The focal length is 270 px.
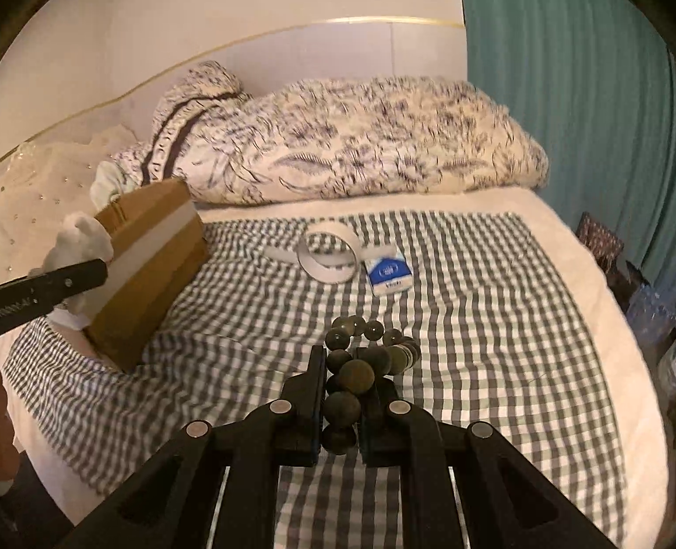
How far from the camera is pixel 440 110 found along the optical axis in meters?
0.560

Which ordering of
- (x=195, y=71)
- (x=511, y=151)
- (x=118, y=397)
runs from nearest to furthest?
(x=118, y=397) → (x=511, y=151) → (x=195, y=71)

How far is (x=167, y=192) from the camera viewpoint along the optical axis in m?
0.334

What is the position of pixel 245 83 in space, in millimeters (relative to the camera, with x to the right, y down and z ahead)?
(-458, -954, 1052)

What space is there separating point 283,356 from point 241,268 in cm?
19.5

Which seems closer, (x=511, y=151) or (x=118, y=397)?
(x=118, y=397)

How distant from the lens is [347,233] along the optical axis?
1.099 feet

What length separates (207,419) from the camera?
8.49 inches

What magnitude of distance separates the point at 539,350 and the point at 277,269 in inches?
14.65

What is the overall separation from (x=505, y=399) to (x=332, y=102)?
2.523 ft

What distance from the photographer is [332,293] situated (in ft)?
1.161

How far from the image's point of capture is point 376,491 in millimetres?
159

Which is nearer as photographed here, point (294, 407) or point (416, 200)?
point (294, 407)

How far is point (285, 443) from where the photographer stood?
0.062 metres

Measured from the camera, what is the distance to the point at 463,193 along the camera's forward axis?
549 mm

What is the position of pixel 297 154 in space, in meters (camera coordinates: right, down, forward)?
(-0.086, -0.254, 0.533)

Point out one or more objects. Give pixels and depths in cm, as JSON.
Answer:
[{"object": "blue tissue pack", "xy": [390, 271], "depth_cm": 34.1}, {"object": "white tape roll", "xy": [328, 253], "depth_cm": 42.6}]

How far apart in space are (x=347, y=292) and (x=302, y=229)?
0.190 meters
